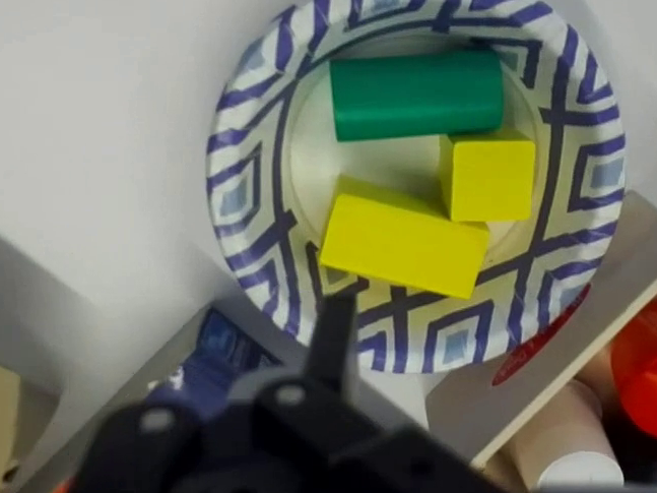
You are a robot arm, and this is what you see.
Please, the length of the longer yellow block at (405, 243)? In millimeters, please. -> 63 millimeters
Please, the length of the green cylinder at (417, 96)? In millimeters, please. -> 61 millimeters
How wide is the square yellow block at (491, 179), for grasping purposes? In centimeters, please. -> 3.5 centimeters
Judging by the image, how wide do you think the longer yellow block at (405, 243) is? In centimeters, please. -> 3.5 centimeters
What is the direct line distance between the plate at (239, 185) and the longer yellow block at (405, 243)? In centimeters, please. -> 6.8 centimeters
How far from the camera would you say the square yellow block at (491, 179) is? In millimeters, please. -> 276 millimeters
